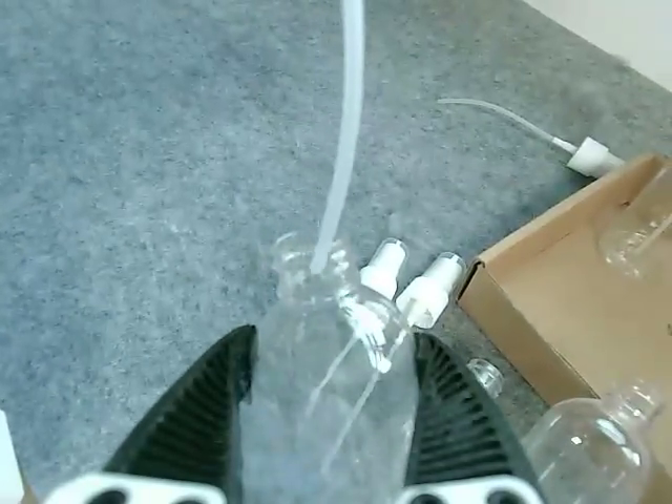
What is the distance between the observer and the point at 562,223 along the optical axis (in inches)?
10.28

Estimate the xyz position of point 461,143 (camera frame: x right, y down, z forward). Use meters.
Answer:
(0.079, -0.076, 0.330)

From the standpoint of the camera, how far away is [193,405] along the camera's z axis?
0.305 feet

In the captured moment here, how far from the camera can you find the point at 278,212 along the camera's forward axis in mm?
283

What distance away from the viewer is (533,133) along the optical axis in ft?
1.119

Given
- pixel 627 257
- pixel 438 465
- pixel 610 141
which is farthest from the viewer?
pixel 610 141

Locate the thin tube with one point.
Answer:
(341,138)

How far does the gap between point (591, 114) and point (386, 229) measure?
19.9 cm

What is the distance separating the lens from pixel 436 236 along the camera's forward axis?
11.12 inches

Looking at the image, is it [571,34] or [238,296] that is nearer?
[238,296]

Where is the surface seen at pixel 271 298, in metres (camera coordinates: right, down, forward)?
(-0.041, 0.024, 0.250)

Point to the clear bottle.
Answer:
[320, 421]

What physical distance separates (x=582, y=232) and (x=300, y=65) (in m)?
0.234

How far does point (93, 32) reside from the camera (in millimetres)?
368

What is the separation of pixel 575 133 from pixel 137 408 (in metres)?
0.331

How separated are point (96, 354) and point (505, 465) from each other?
20.7 cm

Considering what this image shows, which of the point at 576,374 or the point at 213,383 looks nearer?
the point at 213,383

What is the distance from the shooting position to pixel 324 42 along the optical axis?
38.4 cm

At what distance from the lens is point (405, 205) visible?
0.294m
